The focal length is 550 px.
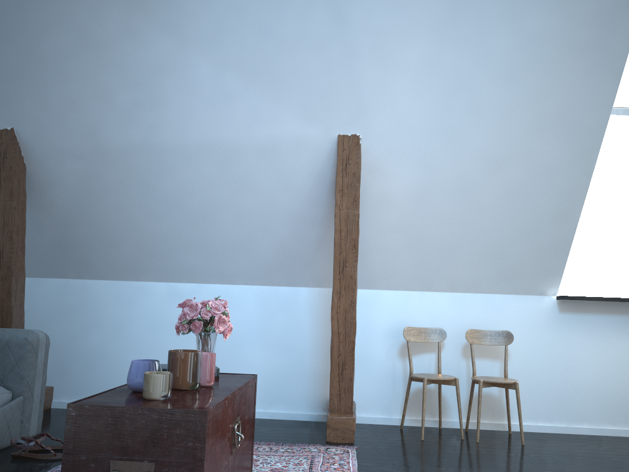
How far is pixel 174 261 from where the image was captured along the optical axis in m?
4.04

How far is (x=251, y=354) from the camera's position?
13.3ft

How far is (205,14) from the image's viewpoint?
10.1ft

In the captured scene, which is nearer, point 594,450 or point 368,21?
point 368,21

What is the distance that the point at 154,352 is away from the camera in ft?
13.4

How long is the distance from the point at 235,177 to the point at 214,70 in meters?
0.70

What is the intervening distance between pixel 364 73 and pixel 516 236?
5.00 feet

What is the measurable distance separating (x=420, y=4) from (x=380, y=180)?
3.54ft

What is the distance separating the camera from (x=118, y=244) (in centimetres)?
398

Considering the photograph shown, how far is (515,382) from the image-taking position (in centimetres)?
353

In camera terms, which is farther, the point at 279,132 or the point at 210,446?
the point at 279,132

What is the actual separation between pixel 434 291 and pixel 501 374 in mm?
744

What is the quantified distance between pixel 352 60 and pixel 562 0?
3.75 ft

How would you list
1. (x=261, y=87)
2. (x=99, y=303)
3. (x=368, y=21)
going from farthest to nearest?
(x=99, y=303) > (x=261, y=87) > (x=368, y=21)

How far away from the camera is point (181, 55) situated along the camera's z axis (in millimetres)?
3211

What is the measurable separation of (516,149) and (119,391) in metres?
2.65

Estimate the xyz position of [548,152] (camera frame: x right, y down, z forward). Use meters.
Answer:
(1.43, -0.51, 3.39)

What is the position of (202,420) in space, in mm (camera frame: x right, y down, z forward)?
(-326, 539, 1612)

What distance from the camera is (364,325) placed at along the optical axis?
403cm

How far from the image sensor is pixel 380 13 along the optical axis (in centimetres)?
301

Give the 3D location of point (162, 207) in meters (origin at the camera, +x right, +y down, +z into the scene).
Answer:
(-1.04, -0.20, 3.79)

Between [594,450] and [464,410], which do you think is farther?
[464,410]

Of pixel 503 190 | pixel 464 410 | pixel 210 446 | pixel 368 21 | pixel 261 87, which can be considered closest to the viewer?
pixel 210 446
